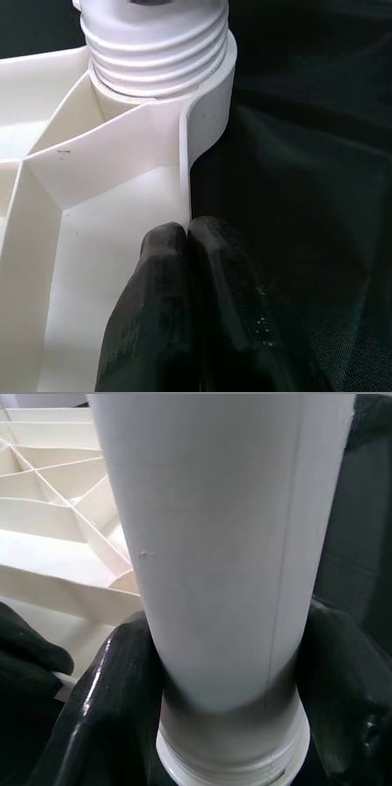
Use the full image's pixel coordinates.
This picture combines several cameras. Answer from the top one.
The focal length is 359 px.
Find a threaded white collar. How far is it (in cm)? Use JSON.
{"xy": [156, 52], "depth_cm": 11.7}
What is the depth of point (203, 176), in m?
0.151
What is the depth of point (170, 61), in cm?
11.9
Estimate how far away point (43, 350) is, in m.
0.129
